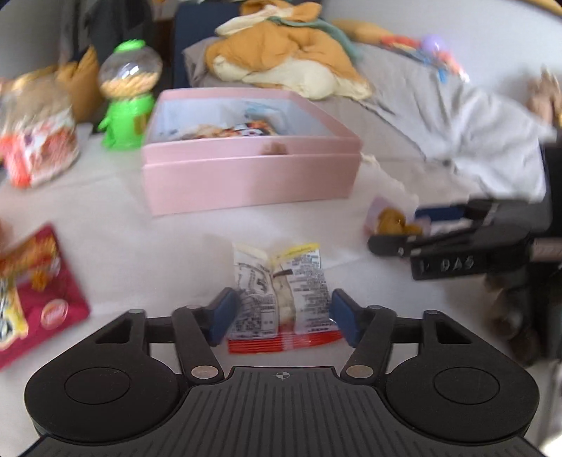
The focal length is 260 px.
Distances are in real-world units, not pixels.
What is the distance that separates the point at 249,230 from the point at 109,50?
140.2 cm

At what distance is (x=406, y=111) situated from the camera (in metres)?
0.858

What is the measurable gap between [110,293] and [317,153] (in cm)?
19.8

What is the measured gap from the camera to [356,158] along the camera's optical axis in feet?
0.777

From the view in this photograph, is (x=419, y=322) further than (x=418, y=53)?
No

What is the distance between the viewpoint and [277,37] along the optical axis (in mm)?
884

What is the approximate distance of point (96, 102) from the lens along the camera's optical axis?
45.47 inches

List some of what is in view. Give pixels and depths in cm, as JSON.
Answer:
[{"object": "pink box", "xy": [246, 183], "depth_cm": 21.7}, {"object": "packet", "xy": [281, 299], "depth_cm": 15.5}]

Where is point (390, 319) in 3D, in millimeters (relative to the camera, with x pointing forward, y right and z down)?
(88, 40, 32)

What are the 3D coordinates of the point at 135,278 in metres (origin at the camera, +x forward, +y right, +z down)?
(0.162, -0.103, 0.032)

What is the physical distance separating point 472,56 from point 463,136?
0.432 m

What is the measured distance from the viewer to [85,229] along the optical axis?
0.186 m

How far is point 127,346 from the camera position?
64 millimetres

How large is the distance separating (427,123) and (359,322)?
37.59 inches

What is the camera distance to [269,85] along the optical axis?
867 mm

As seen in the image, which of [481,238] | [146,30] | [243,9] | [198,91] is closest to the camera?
[481,238]

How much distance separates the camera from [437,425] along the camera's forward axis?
0.037 m

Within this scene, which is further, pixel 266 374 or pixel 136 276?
pixel 136 276
